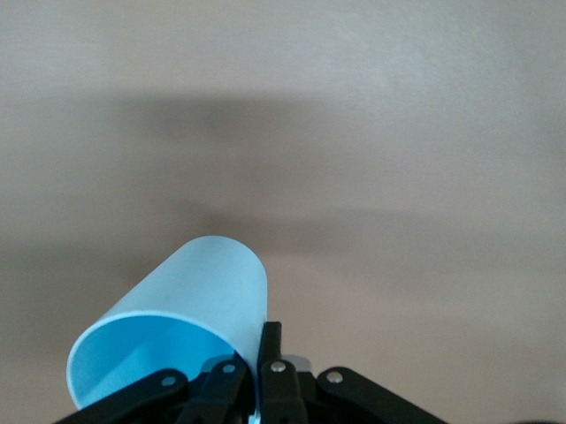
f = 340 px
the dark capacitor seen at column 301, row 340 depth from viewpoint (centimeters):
not found
depth of the point at column 429, row 244 (centimeters):
28.7
